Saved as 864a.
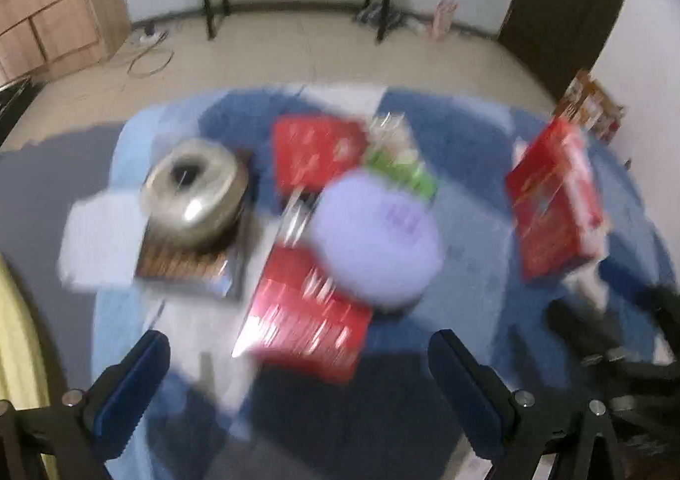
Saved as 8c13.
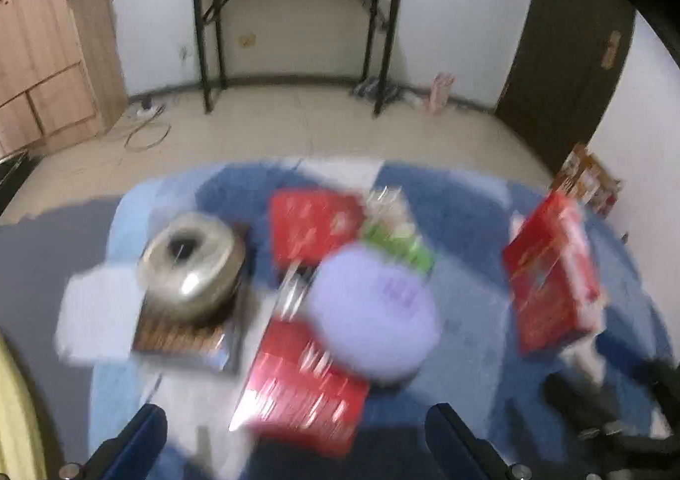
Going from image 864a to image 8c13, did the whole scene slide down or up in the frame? down
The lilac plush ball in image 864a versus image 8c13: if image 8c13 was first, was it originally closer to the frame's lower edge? yes
